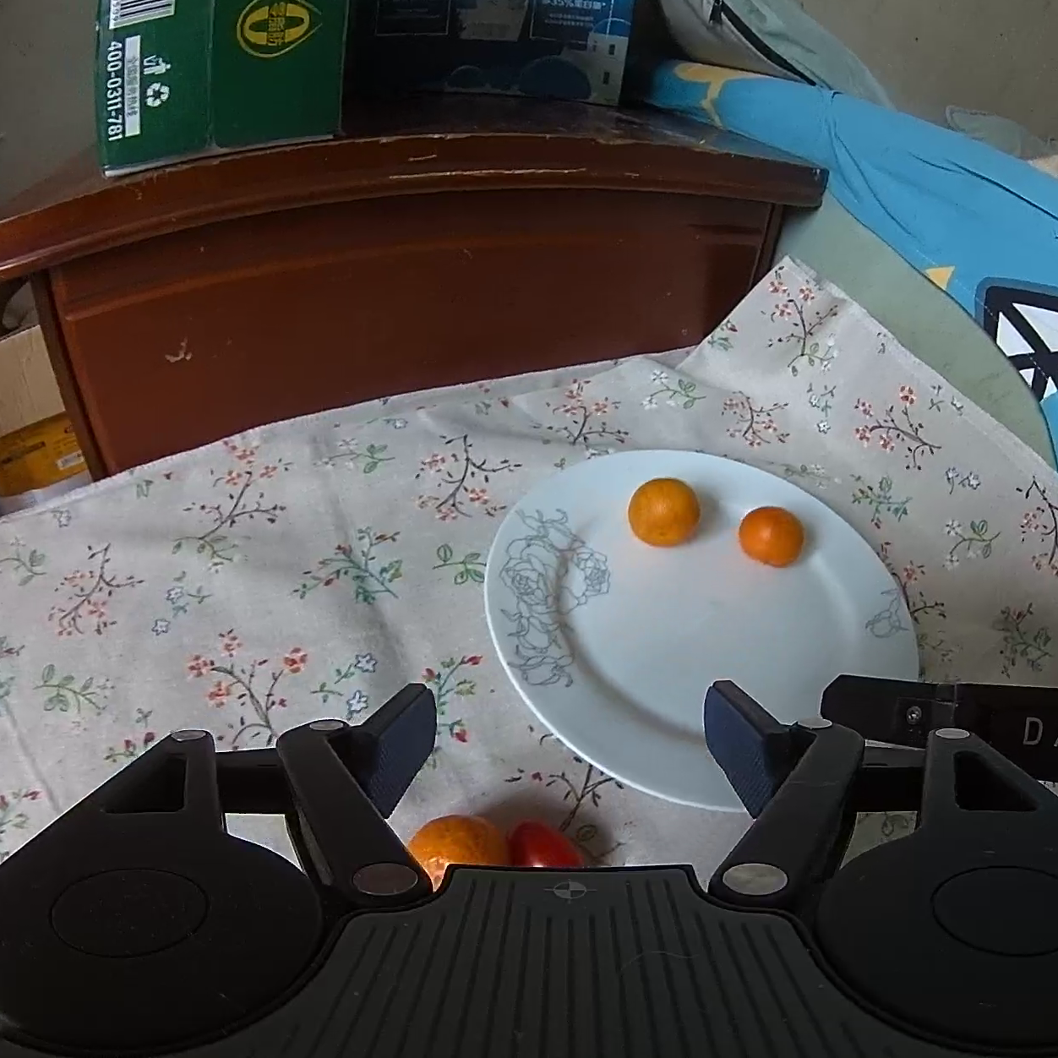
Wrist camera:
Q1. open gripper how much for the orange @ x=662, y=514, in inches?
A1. 1.4 inches, roughly.

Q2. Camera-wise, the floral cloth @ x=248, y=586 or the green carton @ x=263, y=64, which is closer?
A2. The green carton is nearer.

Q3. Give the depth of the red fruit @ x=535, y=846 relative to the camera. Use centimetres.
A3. Close to 18.7 centimetres.

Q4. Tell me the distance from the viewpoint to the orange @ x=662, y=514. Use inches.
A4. Roughly 11.8 inches from the viewpoint.

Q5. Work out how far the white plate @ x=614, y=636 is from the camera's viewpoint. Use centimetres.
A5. Its depth is about 26.6 centimetres.

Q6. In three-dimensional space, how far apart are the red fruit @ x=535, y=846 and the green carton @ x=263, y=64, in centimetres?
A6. I'd say 31.8 centimetres.

